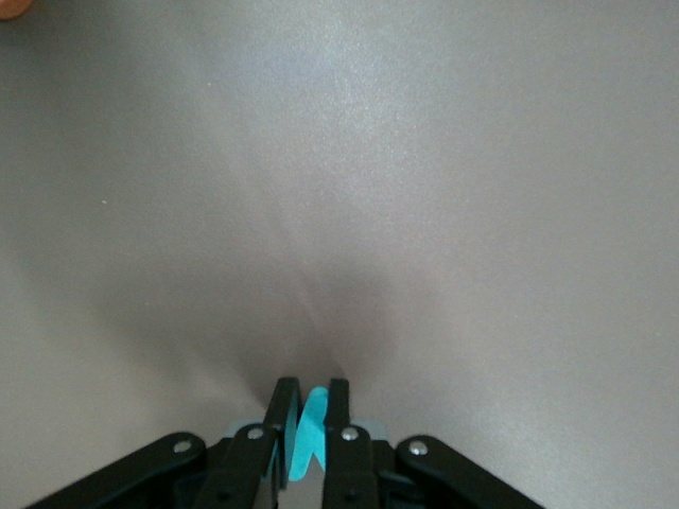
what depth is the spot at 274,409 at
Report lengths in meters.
I'd estimate 0.134 m.
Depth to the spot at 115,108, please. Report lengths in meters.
The depth is 0.156 m.
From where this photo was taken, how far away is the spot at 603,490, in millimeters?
Around 161 mm.
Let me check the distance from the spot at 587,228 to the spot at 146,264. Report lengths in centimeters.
It's about 17.1 cm.
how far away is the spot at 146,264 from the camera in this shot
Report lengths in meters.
Roughly 0.158 m.
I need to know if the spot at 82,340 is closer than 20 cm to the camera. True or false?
true
